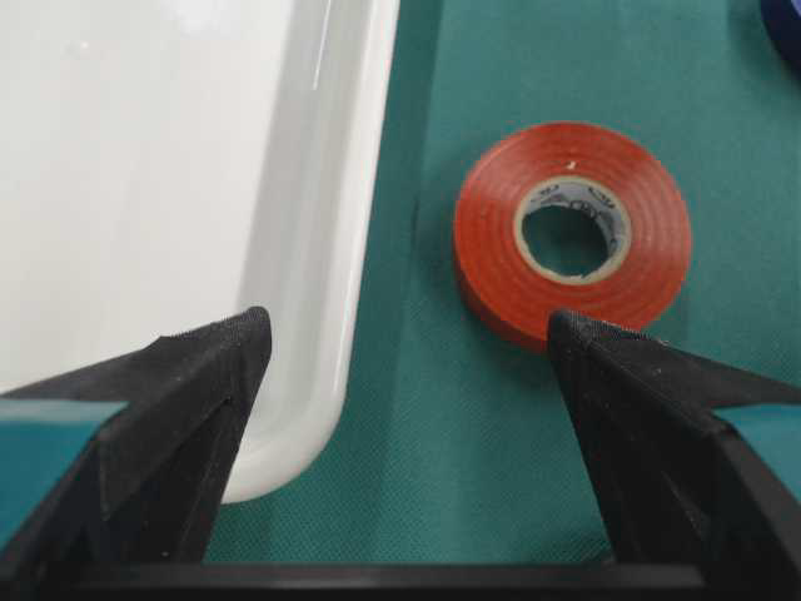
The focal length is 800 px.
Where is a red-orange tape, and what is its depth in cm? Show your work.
Location: (585, 168)
Endpoints: (456, 258), (685, 204)
Size in the image = √((685 - 456)² + (258 - 204)²) = 235 px
Physical size ≈ 7.5 cm
Distance = focal length · physical size / size in the image = 800 · 7.5 / 235 = 25.5 cm
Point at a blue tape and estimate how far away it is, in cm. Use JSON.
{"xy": [789, 46], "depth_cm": 28.4}
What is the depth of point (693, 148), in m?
0.277
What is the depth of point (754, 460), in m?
0.088
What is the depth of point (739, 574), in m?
0.086
